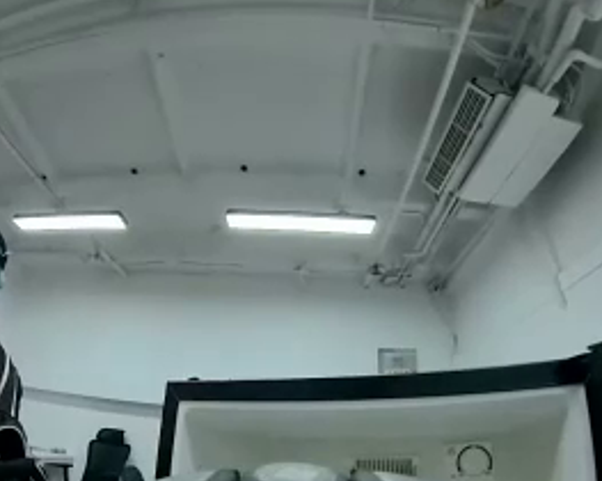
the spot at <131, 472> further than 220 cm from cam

yes

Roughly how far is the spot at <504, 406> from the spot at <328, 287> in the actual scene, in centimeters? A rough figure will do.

approx. 404 cm

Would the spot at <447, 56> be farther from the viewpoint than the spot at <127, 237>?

no

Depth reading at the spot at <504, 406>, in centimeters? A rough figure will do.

approx. 23 cm

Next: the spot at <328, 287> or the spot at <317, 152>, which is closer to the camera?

the spot at <317, 152>

